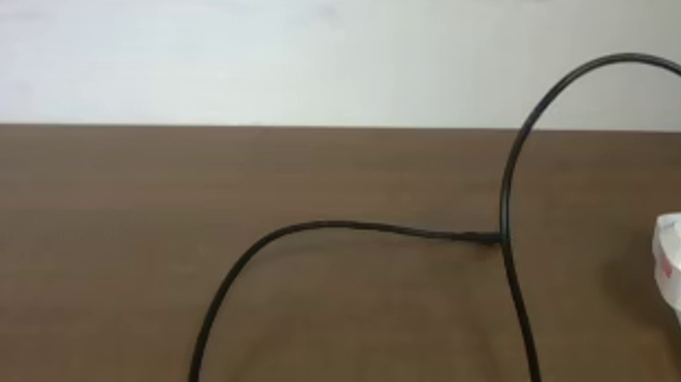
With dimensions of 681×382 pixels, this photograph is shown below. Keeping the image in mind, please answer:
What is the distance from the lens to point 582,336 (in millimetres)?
369

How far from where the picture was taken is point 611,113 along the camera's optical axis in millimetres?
600

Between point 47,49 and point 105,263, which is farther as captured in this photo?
point 47,49

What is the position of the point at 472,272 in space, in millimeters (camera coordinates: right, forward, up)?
(81, 431, -50)

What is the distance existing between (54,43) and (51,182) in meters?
0.14

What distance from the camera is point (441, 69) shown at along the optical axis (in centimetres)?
60.5

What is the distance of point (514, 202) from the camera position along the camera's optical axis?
19.95 inches

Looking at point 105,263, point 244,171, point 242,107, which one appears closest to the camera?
point 105,263

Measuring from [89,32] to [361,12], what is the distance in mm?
225

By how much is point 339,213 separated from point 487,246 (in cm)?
11.0

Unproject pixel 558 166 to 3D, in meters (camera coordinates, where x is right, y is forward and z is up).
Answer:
(0.172, 0.550, 0.020)

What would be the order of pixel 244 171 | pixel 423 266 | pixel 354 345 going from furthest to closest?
pixel 244 171 > pixel 423 266 > pixel 354 345

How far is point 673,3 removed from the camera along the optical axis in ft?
1.79

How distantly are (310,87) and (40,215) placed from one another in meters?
0.23

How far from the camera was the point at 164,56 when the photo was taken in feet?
2.10

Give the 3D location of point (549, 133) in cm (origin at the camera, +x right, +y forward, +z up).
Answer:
(18.2, 60.7, 5.0)

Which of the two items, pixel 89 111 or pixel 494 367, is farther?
pixel 89 111

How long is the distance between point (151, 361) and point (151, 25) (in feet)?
1.09

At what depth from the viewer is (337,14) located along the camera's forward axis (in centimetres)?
59.8

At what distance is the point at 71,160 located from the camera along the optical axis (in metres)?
0.62

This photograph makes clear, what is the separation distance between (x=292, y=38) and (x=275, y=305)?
272 millimetres

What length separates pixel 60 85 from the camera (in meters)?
0.67

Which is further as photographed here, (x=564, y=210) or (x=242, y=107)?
(x=242, y=107)
